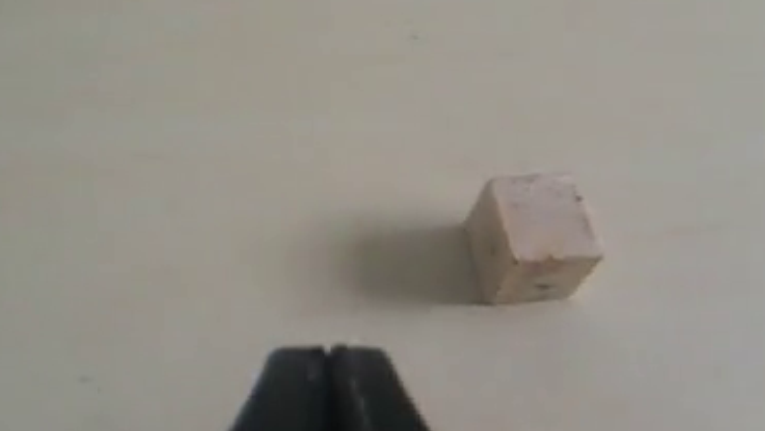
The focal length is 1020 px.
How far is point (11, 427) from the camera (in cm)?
37.2
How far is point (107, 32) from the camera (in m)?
0.476
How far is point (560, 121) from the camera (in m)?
0.488
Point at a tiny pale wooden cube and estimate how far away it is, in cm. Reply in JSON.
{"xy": [535, 248], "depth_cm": 39.9}
